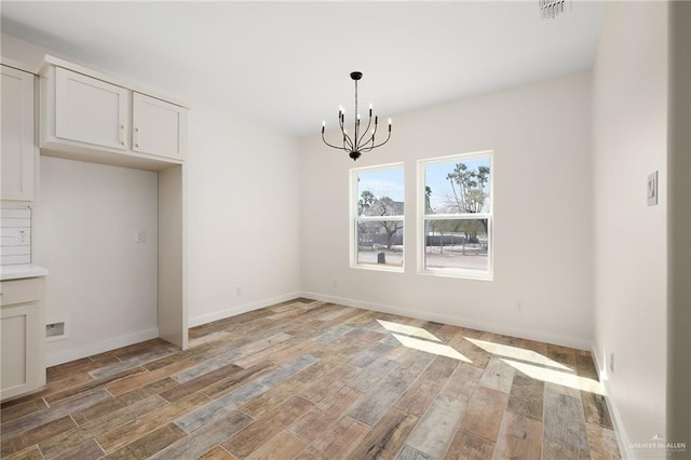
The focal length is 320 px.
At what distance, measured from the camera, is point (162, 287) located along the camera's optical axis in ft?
11.5

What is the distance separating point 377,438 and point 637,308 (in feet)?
4.97

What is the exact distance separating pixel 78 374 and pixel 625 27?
14.9ft

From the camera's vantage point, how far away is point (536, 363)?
9.40 ft

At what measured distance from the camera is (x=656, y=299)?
47.4 inches

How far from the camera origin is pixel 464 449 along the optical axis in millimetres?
1774

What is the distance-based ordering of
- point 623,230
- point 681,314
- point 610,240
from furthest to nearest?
point 610,240 → point 623,230 → point 681,314

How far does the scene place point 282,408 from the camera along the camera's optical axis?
7.13 ft

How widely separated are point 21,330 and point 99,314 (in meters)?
0.99

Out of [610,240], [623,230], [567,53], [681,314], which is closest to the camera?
[681,314]

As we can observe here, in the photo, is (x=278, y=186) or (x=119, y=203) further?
(x=278, y=186)

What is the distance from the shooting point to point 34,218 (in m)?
2.72

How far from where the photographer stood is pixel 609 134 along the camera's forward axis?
7.25 ft

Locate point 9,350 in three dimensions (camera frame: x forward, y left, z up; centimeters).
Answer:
(214, 228, -82)

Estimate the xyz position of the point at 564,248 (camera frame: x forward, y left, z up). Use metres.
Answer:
(3.26, -2.26, -0.19)

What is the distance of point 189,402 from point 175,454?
0.55 meters

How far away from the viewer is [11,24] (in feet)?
8.00

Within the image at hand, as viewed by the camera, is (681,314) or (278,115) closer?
(681,314)

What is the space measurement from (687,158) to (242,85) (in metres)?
3.61

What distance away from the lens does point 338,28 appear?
2.48 metres

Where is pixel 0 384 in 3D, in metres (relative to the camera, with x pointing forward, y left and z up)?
(2.11, 2.31, -1.04)

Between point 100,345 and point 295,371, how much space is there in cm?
204

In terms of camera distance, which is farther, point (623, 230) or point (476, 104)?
point (476, 104)
